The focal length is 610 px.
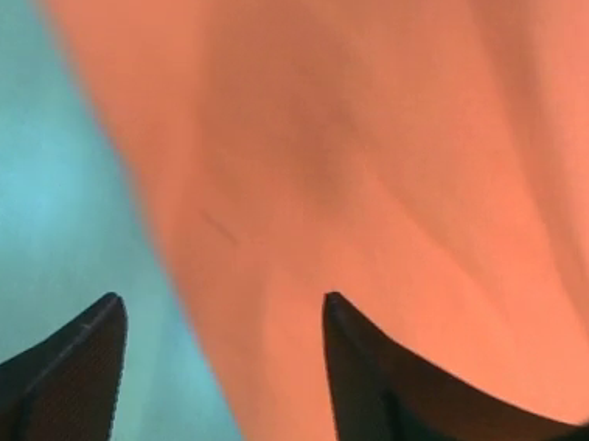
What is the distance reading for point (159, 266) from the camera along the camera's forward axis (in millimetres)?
201

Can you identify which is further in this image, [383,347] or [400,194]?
[400,194]

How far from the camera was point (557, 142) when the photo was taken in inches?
8.08

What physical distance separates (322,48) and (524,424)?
139 millimetres

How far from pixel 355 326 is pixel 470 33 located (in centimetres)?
11.5

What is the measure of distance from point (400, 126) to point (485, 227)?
0.05m

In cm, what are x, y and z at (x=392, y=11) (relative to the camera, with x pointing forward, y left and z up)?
(18.8, -2.9, 6.3)

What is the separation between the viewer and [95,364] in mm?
119

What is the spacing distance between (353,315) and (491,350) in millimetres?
115

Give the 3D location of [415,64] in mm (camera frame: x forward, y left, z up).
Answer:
(193, -37, 48)

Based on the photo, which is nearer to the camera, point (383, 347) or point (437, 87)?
point (383, 347)

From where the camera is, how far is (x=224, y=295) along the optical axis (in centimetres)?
20.5

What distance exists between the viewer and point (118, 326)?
141 millimetres

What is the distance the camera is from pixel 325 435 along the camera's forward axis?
0.739 ft

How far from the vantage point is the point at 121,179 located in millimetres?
191

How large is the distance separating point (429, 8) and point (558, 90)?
50 mm

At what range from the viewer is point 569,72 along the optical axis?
0.20 metres

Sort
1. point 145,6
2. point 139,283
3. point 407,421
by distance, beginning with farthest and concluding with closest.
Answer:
point 139,283
point 145,6
point 407,421

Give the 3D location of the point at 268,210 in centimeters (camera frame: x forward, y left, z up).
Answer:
(19.9, 0.9, 0.3)

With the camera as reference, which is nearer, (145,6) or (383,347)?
(383,347)

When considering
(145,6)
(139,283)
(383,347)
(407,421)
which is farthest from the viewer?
(139,283)

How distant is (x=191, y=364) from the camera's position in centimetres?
21.1

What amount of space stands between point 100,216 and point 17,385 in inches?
4.42
